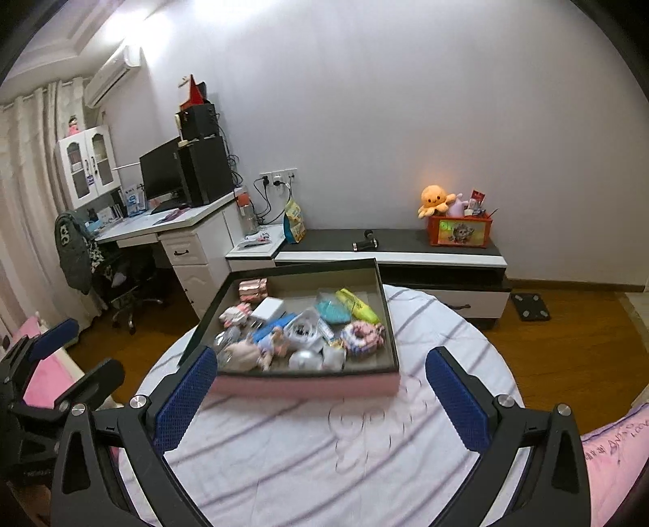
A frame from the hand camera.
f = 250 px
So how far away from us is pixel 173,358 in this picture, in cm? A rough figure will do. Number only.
36
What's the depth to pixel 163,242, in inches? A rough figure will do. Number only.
46
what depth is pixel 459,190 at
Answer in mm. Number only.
1146
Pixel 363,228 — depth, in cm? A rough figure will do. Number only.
141
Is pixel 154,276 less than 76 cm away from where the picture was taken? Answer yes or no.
no
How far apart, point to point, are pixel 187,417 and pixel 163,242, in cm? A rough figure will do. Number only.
137
